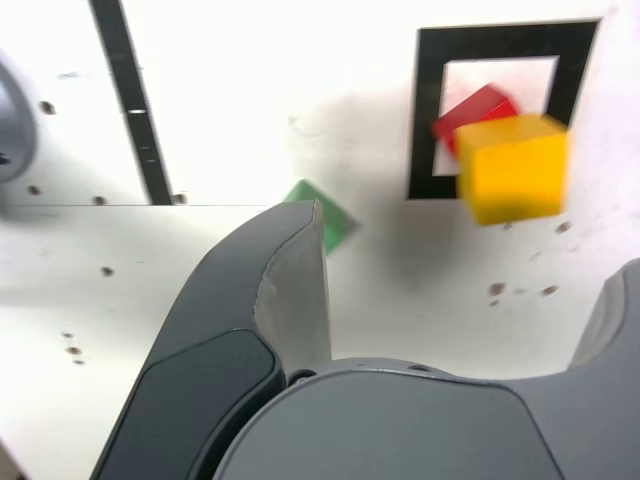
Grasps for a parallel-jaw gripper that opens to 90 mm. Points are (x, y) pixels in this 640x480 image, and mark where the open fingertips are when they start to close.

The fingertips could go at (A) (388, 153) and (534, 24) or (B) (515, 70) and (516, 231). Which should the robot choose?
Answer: B

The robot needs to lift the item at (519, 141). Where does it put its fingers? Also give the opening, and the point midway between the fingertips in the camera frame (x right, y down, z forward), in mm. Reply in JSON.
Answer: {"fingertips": [[437, 204], [560, 97]], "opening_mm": 76, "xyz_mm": [92, -44, 201]}

